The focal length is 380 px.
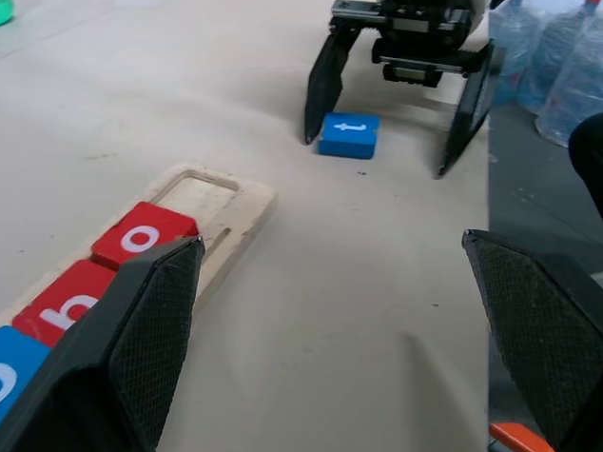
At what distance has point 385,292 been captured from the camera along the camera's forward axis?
0.143 meters

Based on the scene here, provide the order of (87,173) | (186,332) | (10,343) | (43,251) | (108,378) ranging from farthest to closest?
(87,173), (43,251), (10,343), (186,332), (108,378)

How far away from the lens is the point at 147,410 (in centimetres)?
6.7

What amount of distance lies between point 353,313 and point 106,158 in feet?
0.533

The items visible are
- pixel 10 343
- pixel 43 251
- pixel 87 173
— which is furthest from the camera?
pixel 87 173

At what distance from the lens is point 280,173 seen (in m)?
0.196

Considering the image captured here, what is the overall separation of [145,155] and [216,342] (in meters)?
0.128

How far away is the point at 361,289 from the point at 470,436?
58 millimetres

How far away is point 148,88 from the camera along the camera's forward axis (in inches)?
10.46

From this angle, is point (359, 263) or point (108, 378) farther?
point (359, 263)

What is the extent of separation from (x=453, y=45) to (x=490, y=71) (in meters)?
0.026

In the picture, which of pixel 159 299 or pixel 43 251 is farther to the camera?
pixel 43 251

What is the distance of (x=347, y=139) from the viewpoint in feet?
0.656

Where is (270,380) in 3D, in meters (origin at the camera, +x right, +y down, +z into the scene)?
(-0.010, 0.050, 0.120)

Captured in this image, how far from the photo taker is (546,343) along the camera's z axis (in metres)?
0.068

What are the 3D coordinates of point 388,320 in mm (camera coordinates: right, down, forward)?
(32, 34, 135)

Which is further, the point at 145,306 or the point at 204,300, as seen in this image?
the point at 204,300

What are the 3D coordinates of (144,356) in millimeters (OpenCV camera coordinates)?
(-28, 23, 66)

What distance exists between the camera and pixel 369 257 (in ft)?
0.510

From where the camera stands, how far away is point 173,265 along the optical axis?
0.274 feet

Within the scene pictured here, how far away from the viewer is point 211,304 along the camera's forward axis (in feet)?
0.462

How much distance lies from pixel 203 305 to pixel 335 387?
2.23 inches

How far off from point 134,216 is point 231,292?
0.054 m
